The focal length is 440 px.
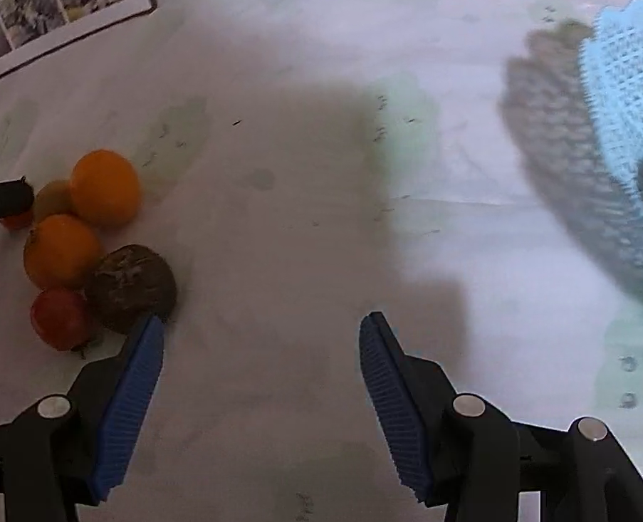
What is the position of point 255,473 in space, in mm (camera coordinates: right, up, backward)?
(-21, -77, -144)

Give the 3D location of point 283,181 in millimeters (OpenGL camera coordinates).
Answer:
(-18, 37, -202)

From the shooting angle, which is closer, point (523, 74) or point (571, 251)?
point (571, 251)

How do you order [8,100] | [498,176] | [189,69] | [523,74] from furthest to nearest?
[8,100] > [189,69] > [523,74] > [498,176]

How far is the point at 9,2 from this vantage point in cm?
26.7

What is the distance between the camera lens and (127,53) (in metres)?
0.282

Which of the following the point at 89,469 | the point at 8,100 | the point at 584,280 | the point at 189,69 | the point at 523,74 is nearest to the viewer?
the point at 89,469

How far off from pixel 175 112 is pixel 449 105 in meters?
0.157

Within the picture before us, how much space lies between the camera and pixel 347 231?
18.6cm

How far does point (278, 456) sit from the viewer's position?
0.481ft

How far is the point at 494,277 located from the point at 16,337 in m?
0.224

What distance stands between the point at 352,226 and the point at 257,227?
0.138ft

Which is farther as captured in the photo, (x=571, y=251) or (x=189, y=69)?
(x=189, y=69)

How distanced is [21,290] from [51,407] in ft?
0.529

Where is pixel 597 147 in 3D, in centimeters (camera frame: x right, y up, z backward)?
(14.4, 5.2, -18.7)

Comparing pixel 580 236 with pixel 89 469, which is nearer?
pixel 89 469

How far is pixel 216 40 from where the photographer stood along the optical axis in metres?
0.267

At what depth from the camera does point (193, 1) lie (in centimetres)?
30.3

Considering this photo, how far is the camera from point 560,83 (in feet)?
0.687

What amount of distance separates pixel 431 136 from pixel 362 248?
70 millimetres

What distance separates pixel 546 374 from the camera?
146mm

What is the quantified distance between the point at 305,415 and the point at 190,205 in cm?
11.4

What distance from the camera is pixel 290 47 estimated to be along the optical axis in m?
0.251
